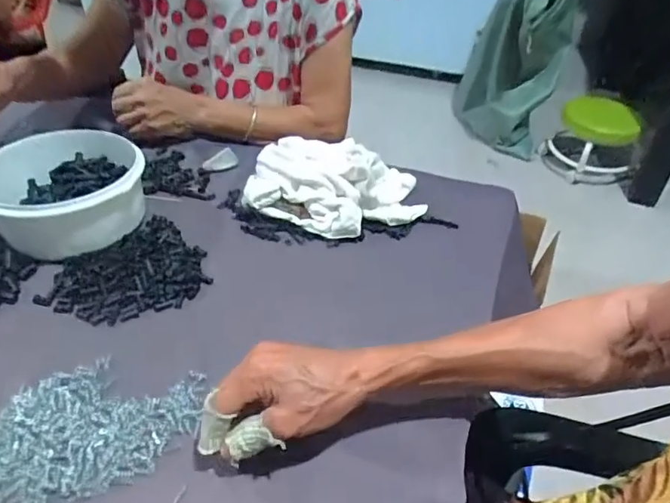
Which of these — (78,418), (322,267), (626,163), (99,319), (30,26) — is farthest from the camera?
(626,163)

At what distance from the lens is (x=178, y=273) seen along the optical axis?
521mm

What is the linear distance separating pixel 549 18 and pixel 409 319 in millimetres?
1282

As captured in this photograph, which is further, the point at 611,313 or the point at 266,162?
the point at 266,162

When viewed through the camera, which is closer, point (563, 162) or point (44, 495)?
point (44, 495)

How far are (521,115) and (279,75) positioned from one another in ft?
4.021

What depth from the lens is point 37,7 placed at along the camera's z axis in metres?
1.216

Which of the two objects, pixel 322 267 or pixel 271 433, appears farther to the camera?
pixel 322 267

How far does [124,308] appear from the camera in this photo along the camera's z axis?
1.618ft

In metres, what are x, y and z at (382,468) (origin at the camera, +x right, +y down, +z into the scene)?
(0.036, 0.162, 0.384)

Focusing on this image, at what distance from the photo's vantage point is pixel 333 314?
2.432 feet

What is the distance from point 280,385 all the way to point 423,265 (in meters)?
0.404

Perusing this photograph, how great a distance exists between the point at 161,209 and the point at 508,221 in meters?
0.445

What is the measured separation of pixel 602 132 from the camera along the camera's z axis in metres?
1.633

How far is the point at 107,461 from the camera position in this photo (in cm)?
37.7

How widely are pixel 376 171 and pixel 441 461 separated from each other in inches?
13.27

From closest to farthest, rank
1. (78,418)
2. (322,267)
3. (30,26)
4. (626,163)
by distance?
(78,418)
(322,267)
(30,26)
(626,163)

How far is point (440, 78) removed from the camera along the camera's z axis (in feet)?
7.326

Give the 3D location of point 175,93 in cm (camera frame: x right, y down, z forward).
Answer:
(-21.3, -21.2, 69.2)

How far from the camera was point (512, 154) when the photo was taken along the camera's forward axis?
71.16 inches

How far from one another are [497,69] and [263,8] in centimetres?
132.4

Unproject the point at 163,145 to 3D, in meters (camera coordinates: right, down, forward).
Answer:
(-0.248, -0.154, 0.749)

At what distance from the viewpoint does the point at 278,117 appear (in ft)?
2.439
